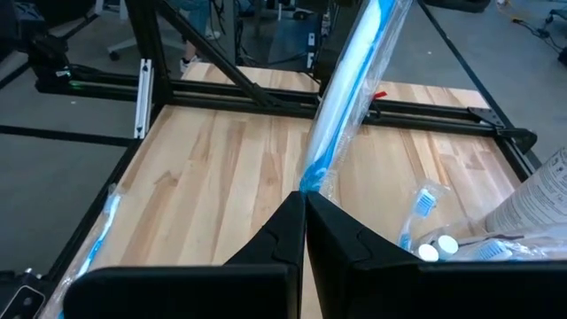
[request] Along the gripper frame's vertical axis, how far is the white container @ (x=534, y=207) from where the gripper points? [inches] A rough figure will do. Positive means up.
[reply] -5
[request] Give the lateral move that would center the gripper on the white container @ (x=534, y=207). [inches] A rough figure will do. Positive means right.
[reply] 13
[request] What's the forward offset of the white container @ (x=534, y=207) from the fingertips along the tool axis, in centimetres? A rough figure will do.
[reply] 24
